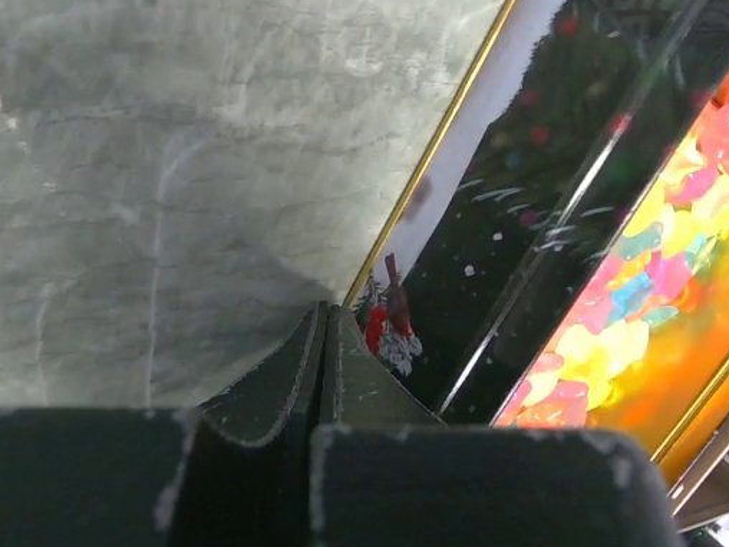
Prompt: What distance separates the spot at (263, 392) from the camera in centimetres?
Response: 8.7

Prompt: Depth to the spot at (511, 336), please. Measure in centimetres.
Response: 12.1

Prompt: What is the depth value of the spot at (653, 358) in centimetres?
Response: 26.0

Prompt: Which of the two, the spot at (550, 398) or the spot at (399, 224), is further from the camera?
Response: spot at (550, 398)

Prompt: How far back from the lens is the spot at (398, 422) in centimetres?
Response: 7.8

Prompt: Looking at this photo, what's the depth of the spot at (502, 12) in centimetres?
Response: 13.3

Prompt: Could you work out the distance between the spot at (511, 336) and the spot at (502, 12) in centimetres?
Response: 7.7

